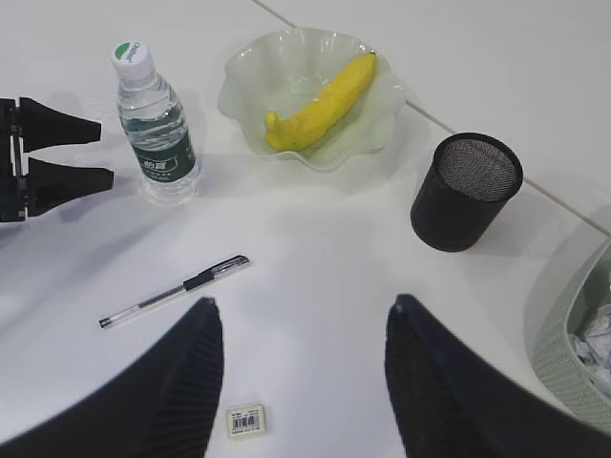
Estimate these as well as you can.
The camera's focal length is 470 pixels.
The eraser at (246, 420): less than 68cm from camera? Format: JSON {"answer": true}
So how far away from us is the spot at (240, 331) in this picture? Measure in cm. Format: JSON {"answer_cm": 45.5}
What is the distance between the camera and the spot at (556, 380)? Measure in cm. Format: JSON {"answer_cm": 41.3}
